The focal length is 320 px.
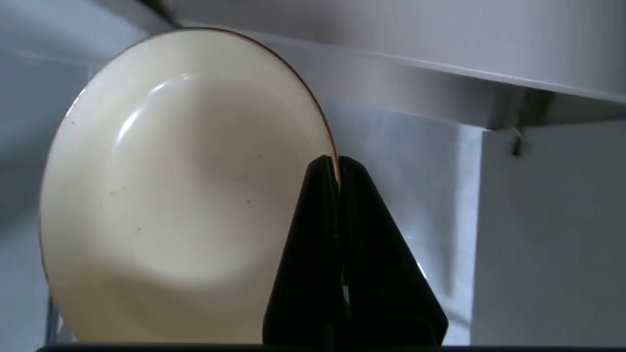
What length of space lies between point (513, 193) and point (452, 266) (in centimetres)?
29.0

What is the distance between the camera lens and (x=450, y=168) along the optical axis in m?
0.640

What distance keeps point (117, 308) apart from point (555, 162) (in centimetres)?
44.6

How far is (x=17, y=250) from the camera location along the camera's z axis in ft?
2.052

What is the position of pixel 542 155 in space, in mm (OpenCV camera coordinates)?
(290, -24, 396)

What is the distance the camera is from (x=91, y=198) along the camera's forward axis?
15.6cm

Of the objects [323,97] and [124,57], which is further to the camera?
[323,97]

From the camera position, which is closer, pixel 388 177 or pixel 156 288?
pixel 156 288

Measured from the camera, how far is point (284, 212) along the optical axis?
0.503ft

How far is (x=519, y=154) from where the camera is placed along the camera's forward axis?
0.449 metres

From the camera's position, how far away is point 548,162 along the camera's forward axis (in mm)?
384

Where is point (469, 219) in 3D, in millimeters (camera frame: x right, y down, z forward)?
(329, 92, 662)

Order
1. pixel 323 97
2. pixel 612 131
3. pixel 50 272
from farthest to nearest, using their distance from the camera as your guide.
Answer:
pixel 323 97, pixel 612 131, pixel 50 272

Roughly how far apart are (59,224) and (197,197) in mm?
62

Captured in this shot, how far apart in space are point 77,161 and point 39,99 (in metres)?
0.601

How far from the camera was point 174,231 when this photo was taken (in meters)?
0.163

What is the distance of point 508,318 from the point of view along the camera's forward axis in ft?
1.464

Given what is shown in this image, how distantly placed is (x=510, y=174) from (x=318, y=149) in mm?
448

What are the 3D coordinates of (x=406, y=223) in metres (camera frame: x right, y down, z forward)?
(0.204, 0.104, 0.685)

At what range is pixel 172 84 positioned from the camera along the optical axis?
0.158 meters

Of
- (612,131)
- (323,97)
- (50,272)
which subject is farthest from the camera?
(323,97)

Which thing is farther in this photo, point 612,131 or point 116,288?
point 612,131

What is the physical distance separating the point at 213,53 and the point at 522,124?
0.465m
